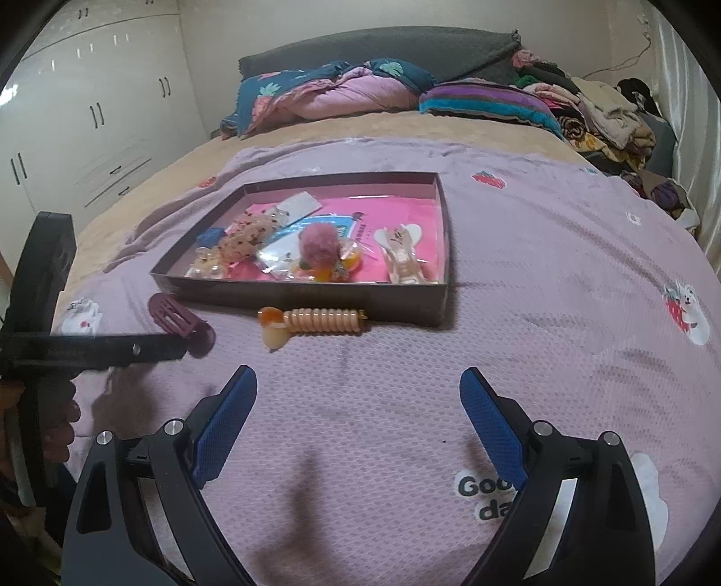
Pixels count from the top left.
Along the image's vertical axis, the striped pillow located at column 472, row 96 is displaced from the pink pompom in this direction: up.
If the robot picked up the striped pillow located at column 472, row 96, it would carry it to the pink pompom by moving it to the left in the frame.
the striped pillow located at column 472, row 96 is the destination; in depth from the camera, the pink pompom goes farther
